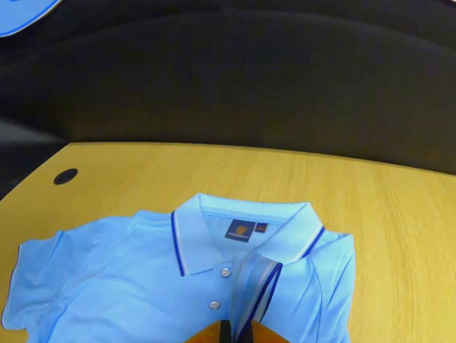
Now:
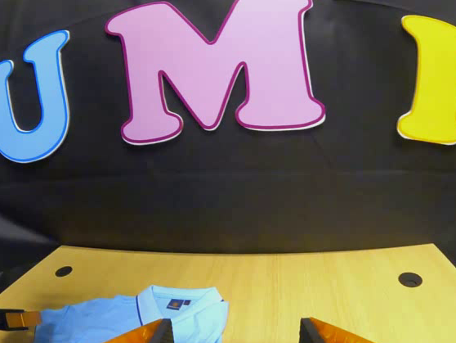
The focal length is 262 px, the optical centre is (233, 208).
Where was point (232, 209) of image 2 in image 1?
[347, 82]
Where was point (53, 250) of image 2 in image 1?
[57, 151]
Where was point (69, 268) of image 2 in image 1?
[73, 172]
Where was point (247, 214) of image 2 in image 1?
[367, 94]
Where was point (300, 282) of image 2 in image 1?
[426, 211]
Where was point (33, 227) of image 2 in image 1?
[32, 122]
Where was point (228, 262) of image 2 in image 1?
[317, 166]
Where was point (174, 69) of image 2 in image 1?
out of view
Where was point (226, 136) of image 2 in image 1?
out of view
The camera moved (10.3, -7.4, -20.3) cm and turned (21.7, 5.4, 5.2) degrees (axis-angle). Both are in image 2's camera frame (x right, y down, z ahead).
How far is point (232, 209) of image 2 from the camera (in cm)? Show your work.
Match in image 1: (347, 82)
Lens distortion: too large to triangulate
Depth ≈ 53.3 cm
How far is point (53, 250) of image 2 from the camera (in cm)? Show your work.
Match in image 1: (57, 151)
Lens distortion: too large to triangulate
Depth ≈ 68.9 cm
